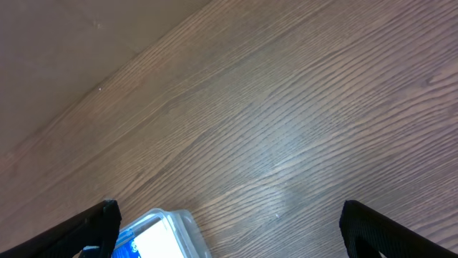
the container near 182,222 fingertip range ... 33 cm
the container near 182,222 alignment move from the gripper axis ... 8 cm left and 24 cm down
